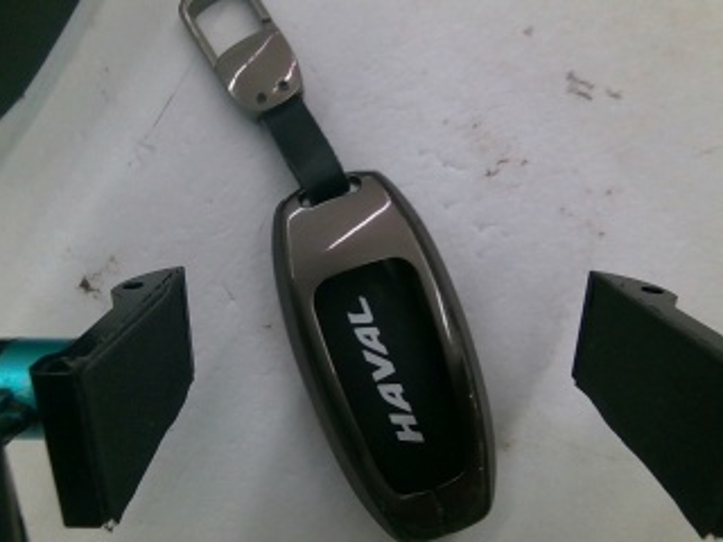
Operator: Range to the dark metallic car key fob near (380, 364) in m?
Robot: 0.114
Operator: Which is the more faraway one, the point at (697, 150) or the point at (136, 396)?
Robot: point at (697, 150)
Operator: Which is farther out, the point at (459, 287) or the point at (712, 403)?
Robot: point at (459, 287)
Operator: Check whether the distance from the camera to the point at (19, 231) is below 0.2 m.
Robot: yes
Operator: In this image, is the point at (41, 497) over 0.055 m away from the camera?
Robot: yes
Operator: Depth estimate for the point at (412, 53), please. Answer in m.
Robot: 0.137
Operator: Judging from the image, how far is the point at (412, 53) from the dark metallic car key fob near (380, 364) in m?
Robot: 0.086
